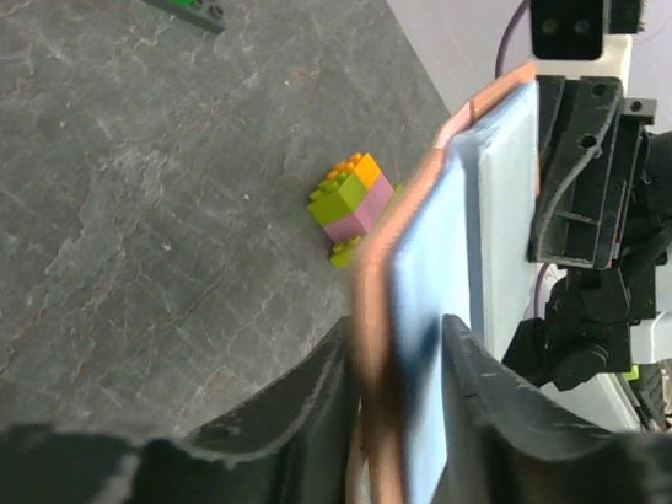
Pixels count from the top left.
The surface at (543, 54) appears at a camera distance of 30.0cm.
The surface at (377, 339) appears at a camera distance of 11.6cm.
The surface at (356, 202) appears at a camera distance of 38.4cm.
The surface at (415, 192) appears at a camera distance of 13.7cm.
The surface at (274, 86) appears at a camera distance of 41.1cm.
